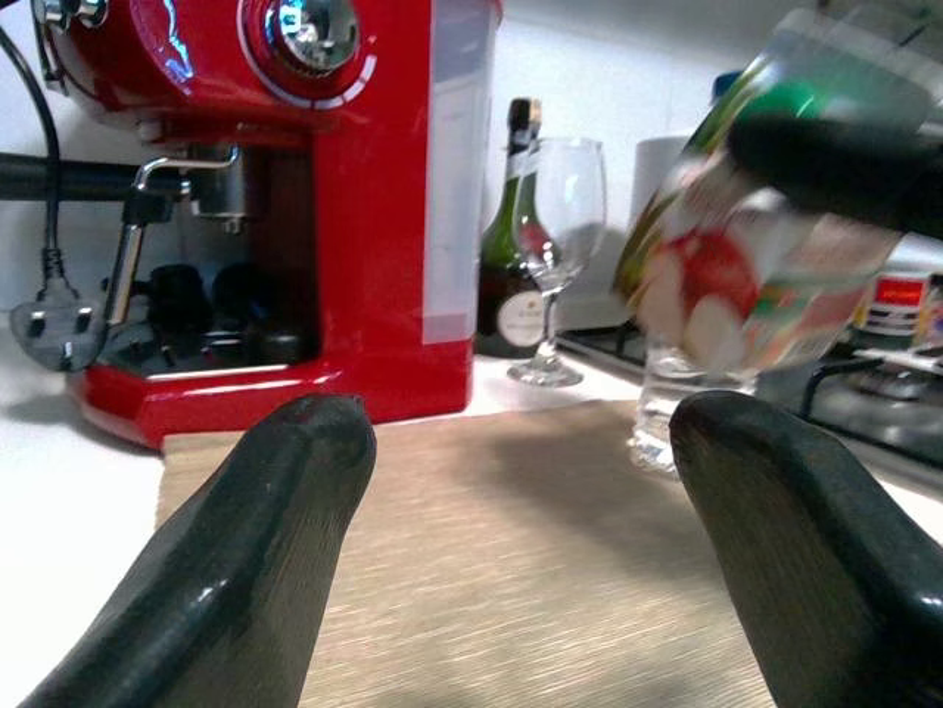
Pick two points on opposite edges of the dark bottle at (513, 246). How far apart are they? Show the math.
Actual size ~ 23.0 cm
Opposite edges: (508, 357), (520, 99)
Apparent size = sqrt((520 - 508)**2 + (357 - 99)**2) = 258 px
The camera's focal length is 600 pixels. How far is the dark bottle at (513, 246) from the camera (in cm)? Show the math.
Distance = focal length * actual size / apparent size = 600 * 23.0 / 258 = 53.5 cm
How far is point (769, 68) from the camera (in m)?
0.215
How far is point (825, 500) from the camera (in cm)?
6.6
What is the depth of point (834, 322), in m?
0.239
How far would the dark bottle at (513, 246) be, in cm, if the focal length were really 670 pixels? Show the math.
Distance = focal length * actual size / apparent size = 670 * 23.0 / 258 = 59.7 cm
